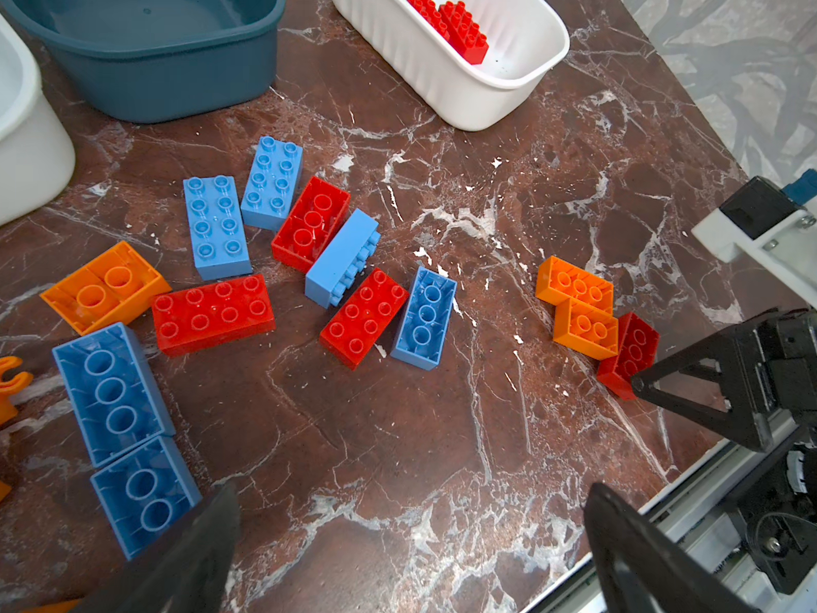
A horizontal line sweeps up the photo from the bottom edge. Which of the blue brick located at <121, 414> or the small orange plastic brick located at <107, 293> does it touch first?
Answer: The blue brick.
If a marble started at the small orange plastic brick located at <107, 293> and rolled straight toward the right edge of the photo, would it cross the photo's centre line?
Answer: Yes.
